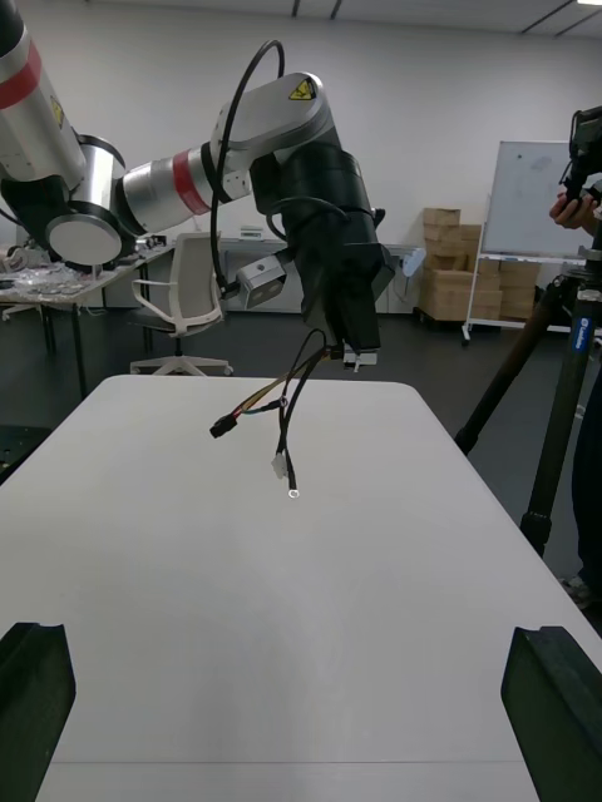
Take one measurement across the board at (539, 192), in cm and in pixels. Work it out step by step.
Real size ≈ 92.0 cm
Edges: (536, 254), (543, 142)
Size in pixels = √((543 - 536)² + (254 - 142)²) = 112 px
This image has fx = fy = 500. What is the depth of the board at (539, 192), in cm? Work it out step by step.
Distance from the camera = focal length × real size / size in pixels = 500 × 92.0 / 112 = 410.7 cm
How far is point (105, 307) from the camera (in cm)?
493.6
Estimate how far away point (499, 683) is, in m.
0.430
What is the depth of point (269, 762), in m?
0.359
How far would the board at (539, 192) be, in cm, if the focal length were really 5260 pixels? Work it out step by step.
Distance from the camera = focal length × real size / size in pixels = 5260 × 92.0 / 112 = 4320.7 cm
